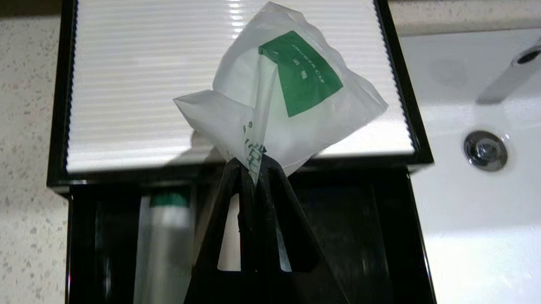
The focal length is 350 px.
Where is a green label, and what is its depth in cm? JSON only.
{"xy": [309, 79], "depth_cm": 12.8}
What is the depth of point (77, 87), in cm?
20.8
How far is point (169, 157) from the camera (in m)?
0.19
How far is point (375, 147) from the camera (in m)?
0.20
